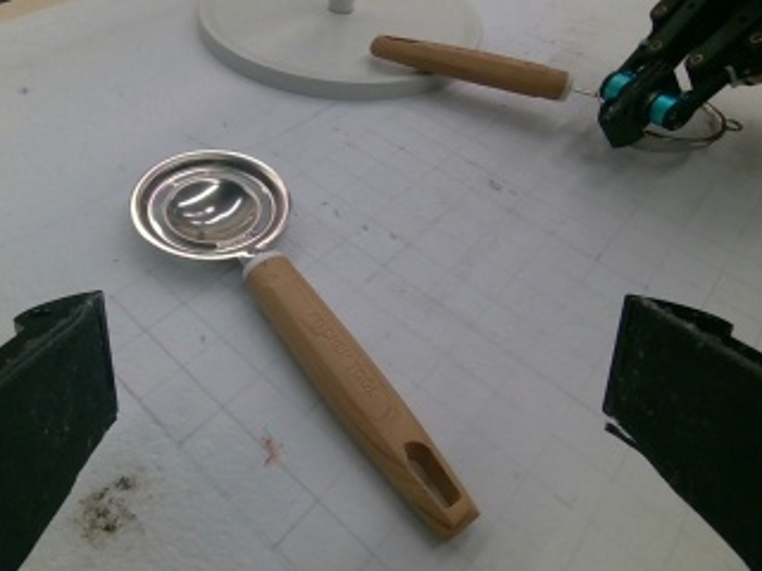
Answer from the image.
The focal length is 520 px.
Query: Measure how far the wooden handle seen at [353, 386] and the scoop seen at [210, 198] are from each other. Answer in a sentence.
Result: I'd say 11.6 cm.
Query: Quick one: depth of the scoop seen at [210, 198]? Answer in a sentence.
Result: I'd say 24.3 cm.
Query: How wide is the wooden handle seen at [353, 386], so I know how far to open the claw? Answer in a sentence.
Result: I'd say 2.1 cm.
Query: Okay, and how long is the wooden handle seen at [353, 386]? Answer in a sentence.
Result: It measures roughly 12.1 cm.
